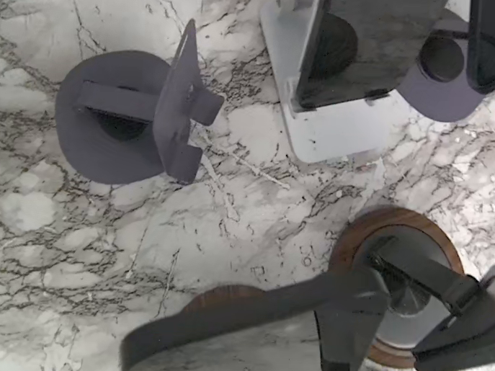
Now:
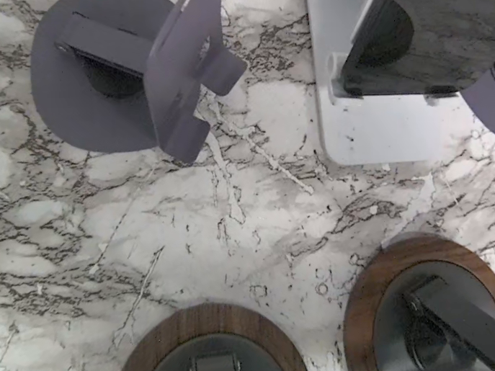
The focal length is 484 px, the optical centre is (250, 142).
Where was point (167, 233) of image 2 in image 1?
[181, 238]
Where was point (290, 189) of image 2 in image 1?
[271, 188]
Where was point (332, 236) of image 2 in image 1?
[309, 219]
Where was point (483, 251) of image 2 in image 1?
[429, 212]
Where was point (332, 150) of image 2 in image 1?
[300, 152]
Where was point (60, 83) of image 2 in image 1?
[81, 136]
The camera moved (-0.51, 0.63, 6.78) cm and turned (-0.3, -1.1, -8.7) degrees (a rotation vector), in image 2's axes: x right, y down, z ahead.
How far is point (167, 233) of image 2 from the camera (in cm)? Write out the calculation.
Same point in image 1: (181, 238)
Lens distortion: small, but non-square pixels can throw off triangulation
Estimated depth ≈ 23.5 cm
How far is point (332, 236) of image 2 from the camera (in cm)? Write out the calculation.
Same point in image 1: (309, 219)
Lens distortion: small, but non-square pixels can throw off triangulation
Estimated depth ≈ 25.0 cm
